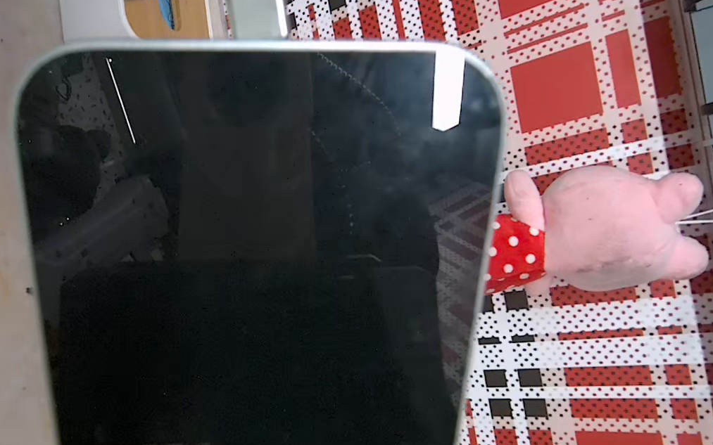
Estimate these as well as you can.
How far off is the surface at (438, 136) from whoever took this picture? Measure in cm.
7.8 centimetres
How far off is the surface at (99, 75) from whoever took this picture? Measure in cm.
6.6 centimetres
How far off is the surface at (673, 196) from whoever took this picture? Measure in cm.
43.1 centimetres
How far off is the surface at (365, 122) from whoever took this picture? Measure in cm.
7.6 centimetres
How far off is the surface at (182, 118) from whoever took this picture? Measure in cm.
7.0 centimetres
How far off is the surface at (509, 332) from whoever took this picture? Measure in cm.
56.5 centimetres
